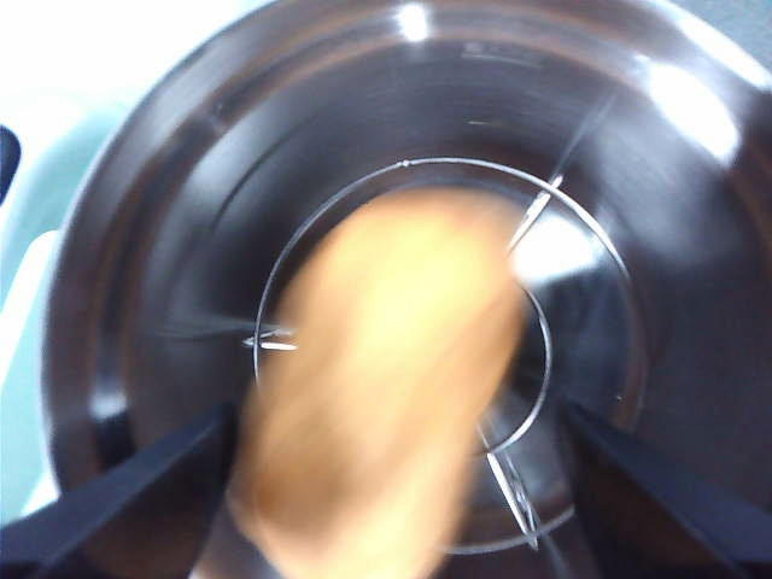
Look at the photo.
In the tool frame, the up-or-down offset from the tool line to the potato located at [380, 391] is 14 mm up.
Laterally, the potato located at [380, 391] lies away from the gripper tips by 4 mm to the left.
